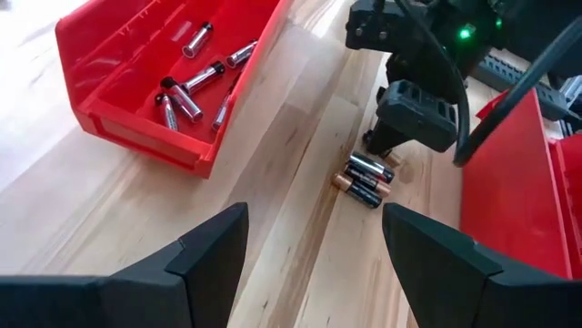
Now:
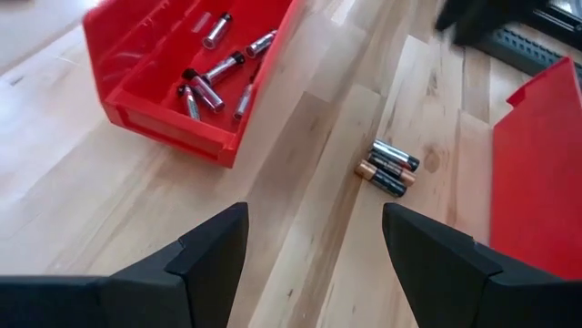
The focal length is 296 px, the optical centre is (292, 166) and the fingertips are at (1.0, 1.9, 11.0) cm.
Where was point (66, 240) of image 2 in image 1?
[34, 249]
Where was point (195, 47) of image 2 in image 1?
[174, 56]
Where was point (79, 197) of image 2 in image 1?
[48, 206]
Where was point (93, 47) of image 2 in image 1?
[65, 55]
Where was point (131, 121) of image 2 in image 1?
[105, 130]
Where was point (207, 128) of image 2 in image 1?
[184, 138]
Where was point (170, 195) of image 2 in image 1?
[144, 205]
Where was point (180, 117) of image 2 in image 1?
[156, 127]
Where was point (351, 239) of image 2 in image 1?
[327, 251]
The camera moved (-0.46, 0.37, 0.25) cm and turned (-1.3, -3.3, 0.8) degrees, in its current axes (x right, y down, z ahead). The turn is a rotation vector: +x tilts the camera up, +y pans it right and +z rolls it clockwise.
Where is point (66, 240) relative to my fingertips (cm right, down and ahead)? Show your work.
Match in image 1: (34, 249)
Lens distortion: small
Without the rotation = (34, 249) rotated by (1.3, 3.3, -0.8) degrees = (65, 241)
Parallax in x = 65 − 66 = -1 px, too small to triangulate
Depth ≈ 19.4 cm
Right of the camera ≈ -15.1 cm
Down from the camera ≈ 5.0 cm
Offset = (right, down, depth) − fingertips = (-15.1, 5.0, 19.4) − (1.0, 1.9, 11.0) = (-16.1, 3.1, 8.4) cm
Would the fingertips close on that exact spot? no
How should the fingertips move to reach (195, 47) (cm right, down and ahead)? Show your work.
Match in image 1: (174, 56)
Lens distortion: small
Without the rotation = (174, 56) rotated by (1.3, 3.3, -0.8) degrees = (191, 52)
Parallax in y = 52 − 47 = 5 px, too small to triangulate
Depth ≈ 28.9 cm
Right of the camera ≈ -9.6 cm
Down from the camera ≈ -11.7 cm
Offset = (right, down, depth) − fingertips = (-9.6, -11.7, 28.9) − (1.0, 1.9, 11.0) = (-10.6, -13.6, 17.9) cm
Would the fingertips close on that exact spot? no
